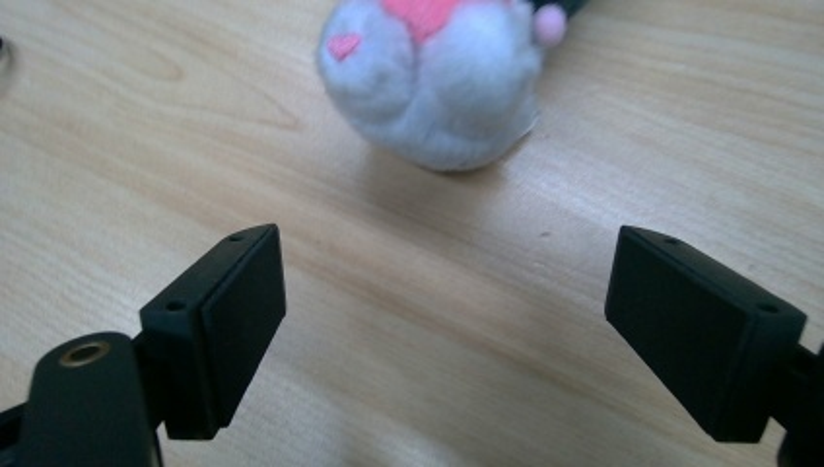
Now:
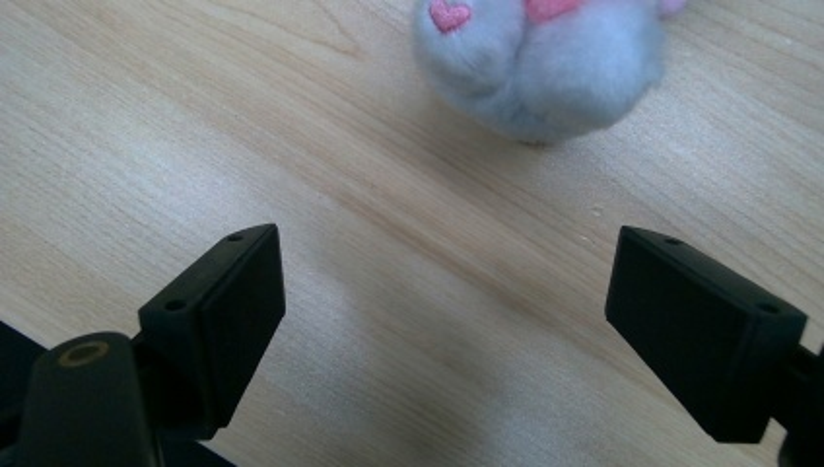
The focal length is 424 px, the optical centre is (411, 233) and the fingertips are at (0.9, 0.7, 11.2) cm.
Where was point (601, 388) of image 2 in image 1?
[596, 435]
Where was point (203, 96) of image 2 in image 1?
[155, 180]
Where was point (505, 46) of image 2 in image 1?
[398, 64]
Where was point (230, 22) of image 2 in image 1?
[183, 117]
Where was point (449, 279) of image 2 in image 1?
[405, 326]
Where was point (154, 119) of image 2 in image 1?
[108, 206]
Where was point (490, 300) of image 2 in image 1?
[452, 345]
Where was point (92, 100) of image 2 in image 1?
[52, 198]
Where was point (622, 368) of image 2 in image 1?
[614, 405]
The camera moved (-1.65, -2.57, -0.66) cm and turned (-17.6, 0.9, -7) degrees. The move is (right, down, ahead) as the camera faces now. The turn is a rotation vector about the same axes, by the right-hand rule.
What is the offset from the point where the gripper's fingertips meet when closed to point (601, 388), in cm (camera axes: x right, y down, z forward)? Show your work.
In image 1: (596, 435)
Lens distortion: small
Without the rotation = (596, 435) rotated by (17.6, -0.9, 7) degrees = (555, 309)
Disparity in y = 309 - 388 = -79 px
Pixels from centre = 309 - 233 = 76 px
Depth = (focal length · move down - pixels from centre · move ahead) / disparity = (424 · (-2.57) - 76 · (-0.66)) / (-79) = (-1089.68 - (-50.16)) / (-79) = -1039.52 / (-79) = 13.2 cm
Right of the camera = (x - centre x) · depth / focal length = (601 - 411) · 13.2 / 424 = 5.9 cm
Down from the camera = (y - centre y) · depth / focal length = (388 - 233) · 13.2 / 424 = 4.8 cm
Offset = (right, down, depth) - fingertips = (5.9, 4.8, 13.2) - (0.9, 0.7, 11.2) = (5.0, 4.1, 2.0) cm
Is that point where the fingertips would close? no
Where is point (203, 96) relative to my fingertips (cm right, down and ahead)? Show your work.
In image 1: (155, 180)
Lens distortion: small
Without the rotation = (155, 180) rotated by (17.6, -0.9, 7) degrees = (136, 0)
Disparity in y = 0 - 96 = -96 px
Pixels from centre = 0 - 233 = -233 px
Depth = (focal length · move down - pixels from centre · move ahead) / disparity = (424 · (-2.57) - (-233) · (-0.66)) / (-96) = (-1089.68 - 153.78) / (-96) = -1243.46 / (-96) = 13.0 cm
Right of the camera = (x - centre x) · depth / focal length = (203 - 411) · 13.0 / 424 = -6.4 cm
Down from the camera = (y - centre y) · depth / focal length = (96 - 233) · 13.0 / 424 = -4.2 cm
Offset = (right, down, depth) - fingertips = (-6.4, -4.2, 13.0) - (0.9, 0.7, 11.2) = (-7.3, -4.9, 1.8) cm
Is that point where the fingertips would close? no
